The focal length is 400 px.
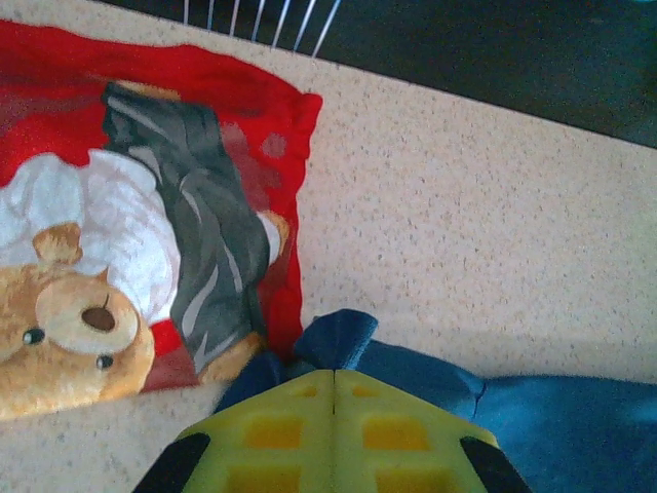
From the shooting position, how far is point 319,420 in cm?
6.8

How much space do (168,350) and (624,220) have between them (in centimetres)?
50.0

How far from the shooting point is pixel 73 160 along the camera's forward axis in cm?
21.7

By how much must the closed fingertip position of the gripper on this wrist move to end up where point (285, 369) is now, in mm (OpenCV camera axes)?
(-29, 46, 166)

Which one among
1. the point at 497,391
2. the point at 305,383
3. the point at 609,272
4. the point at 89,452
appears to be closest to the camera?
the point at 305,383

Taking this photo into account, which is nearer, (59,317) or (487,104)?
(59,317)

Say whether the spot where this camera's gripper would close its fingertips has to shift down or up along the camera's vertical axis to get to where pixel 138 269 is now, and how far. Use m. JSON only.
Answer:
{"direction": "up", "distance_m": 0.021}

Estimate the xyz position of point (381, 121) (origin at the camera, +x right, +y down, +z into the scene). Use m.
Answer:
(0.049, -0.115, 0.370)

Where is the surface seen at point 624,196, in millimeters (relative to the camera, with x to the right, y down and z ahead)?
(353, -59, 470)

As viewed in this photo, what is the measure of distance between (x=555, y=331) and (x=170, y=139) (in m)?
0.370

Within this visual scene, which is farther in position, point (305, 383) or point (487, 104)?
point (487, 104)

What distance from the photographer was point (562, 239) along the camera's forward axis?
1.355 feet

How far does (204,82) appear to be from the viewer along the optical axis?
308 millimetres

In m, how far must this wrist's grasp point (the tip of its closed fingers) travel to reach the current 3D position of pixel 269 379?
0.170

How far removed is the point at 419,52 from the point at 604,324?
0.325 meters

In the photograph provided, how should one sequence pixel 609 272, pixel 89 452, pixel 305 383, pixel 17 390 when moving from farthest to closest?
1. pixel 609 272
2. pixel 89 452
3. pixel 17 390
4. pixel 305 383

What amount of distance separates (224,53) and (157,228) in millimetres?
183

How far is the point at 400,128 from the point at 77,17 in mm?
273

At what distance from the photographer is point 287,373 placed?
257 millimetres

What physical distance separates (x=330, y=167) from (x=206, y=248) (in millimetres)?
141

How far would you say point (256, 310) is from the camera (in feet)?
0.836

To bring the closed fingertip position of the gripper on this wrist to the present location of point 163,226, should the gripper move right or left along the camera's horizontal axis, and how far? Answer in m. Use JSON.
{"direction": "left", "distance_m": 0.095}

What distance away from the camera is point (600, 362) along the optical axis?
38.6 cm

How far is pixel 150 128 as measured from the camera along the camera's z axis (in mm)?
229

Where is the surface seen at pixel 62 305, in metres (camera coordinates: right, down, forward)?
(-0.147, 0.033, 0.218)

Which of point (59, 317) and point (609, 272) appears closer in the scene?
point (59, 317)

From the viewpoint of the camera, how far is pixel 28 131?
0.215 metres
